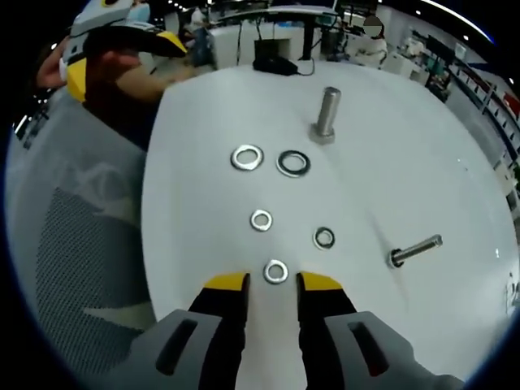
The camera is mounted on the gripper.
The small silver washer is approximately 2 cm in width.
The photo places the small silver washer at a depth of 13 cm.
